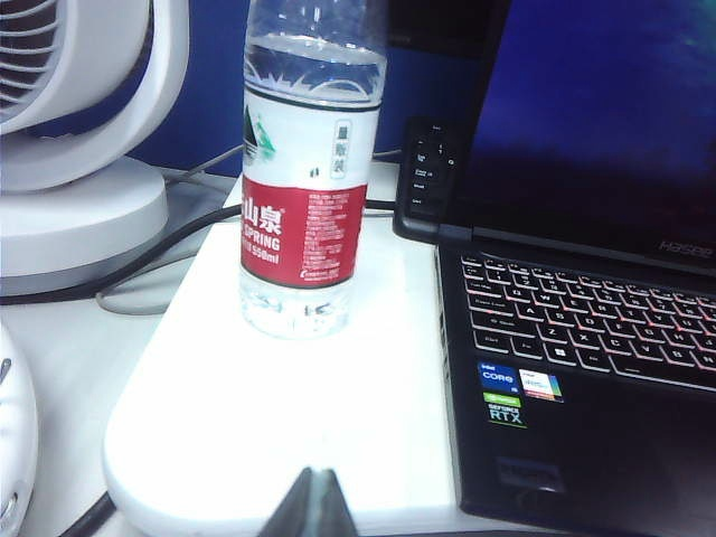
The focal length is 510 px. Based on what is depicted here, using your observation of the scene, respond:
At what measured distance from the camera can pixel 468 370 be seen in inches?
9.76

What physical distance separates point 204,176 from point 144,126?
18.1 centimetres

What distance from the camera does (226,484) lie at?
0.193 metres

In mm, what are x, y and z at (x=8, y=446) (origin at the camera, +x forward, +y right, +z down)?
(215, -152, 75)

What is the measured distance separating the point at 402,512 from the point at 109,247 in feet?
0.921

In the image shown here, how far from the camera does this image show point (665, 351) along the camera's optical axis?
0.290 meters

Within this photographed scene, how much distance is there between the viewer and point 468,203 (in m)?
0.370

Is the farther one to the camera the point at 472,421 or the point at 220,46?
the point at 220,46

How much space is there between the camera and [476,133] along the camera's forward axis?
343 millimetres

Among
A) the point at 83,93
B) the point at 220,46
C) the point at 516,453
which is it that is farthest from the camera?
the point at 220,46

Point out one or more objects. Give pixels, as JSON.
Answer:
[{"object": "water bottle", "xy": [308, 190]}]

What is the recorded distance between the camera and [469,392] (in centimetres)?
23.5

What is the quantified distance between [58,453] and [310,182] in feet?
0.596

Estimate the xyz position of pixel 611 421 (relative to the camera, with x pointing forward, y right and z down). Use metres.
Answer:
(0.233, 0.111, 0.069)

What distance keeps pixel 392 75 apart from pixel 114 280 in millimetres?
350

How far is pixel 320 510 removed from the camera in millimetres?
84

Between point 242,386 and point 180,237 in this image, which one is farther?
point 180,237

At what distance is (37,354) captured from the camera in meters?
0.306
